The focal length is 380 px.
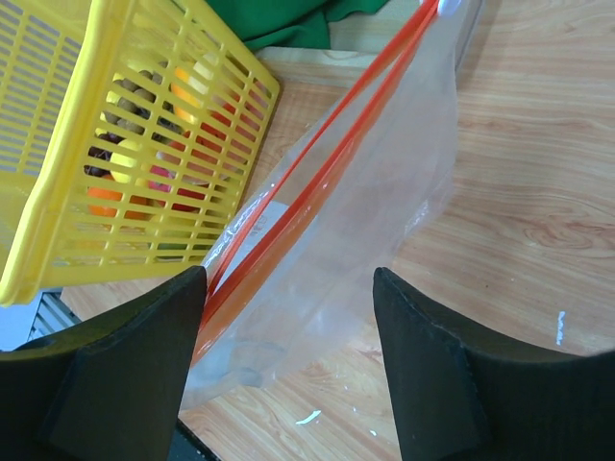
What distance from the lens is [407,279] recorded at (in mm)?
354

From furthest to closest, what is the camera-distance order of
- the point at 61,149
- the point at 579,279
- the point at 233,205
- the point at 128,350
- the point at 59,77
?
1. the point at 59,77
2. the point at 233,205
3. the point at 579,279
4. the point at 61,149
5. the point at 128,350

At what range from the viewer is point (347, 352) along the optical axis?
375 millimetres

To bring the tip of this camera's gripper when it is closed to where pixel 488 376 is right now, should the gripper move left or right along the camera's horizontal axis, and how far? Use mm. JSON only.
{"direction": "right", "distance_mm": 35}

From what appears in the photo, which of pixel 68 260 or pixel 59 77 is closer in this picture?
pixel 68 260

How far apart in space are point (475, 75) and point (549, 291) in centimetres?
20.5

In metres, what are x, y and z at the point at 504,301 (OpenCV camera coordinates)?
(0.166, 0.061, 0.308)

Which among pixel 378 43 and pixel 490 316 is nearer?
pixel 490 316

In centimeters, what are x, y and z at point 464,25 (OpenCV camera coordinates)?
(14.4, -18.2, 33.3)

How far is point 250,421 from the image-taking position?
42.5 cm

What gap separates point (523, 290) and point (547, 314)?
0.024 metres

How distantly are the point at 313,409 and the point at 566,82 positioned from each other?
1.251 feet

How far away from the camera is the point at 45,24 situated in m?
0.572

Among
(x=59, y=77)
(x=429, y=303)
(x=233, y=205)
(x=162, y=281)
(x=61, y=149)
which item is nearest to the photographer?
(x=429, y=303)

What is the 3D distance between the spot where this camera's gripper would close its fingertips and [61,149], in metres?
0.212

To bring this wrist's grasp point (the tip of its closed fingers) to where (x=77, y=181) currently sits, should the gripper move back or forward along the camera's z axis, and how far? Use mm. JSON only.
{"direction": "forward", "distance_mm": 137}

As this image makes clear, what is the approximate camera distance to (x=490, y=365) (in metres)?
0.057

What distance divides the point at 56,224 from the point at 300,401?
0.286 m

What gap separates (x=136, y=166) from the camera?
1.094ft

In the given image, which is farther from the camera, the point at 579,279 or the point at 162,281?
the point at 162,281

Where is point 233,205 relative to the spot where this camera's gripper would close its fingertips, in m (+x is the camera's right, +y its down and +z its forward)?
(-0.083, -0.048, 0.318)

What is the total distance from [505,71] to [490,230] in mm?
145

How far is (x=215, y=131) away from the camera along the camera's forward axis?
40.0 cm

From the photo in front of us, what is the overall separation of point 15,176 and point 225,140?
0.412 m

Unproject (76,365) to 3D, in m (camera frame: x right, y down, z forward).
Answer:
(-0.040, 0.024, 0.064)

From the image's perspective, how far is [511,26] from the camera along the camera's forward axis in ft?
1.107

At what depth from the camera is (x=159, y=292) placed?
11.2 cm
